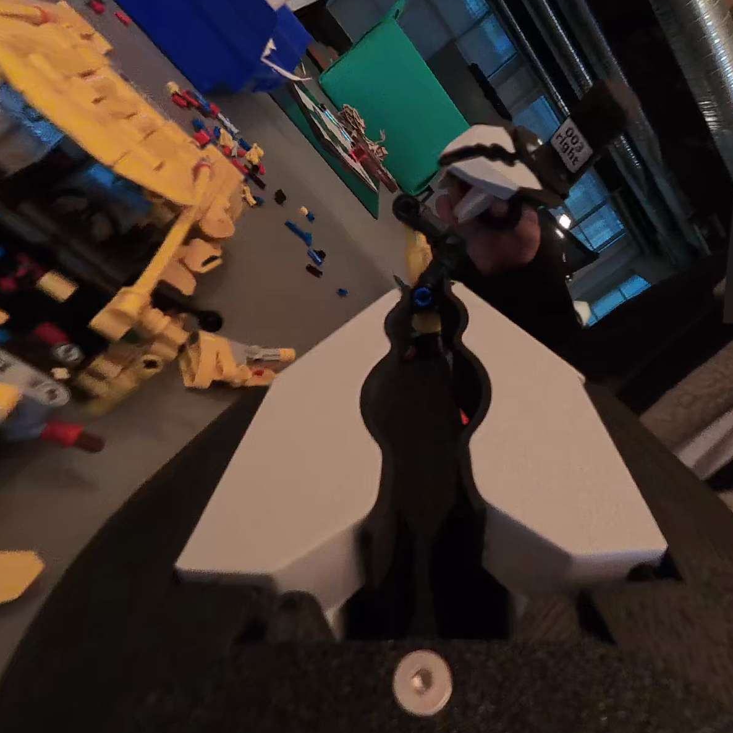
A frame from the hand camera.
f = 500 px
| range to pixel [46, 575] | 143 mm. |
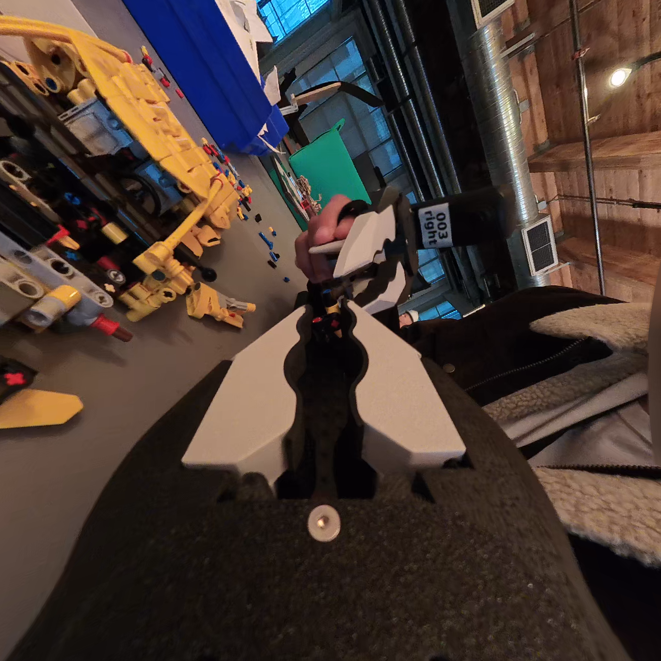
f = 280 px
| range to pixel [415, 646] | 38 mm. |
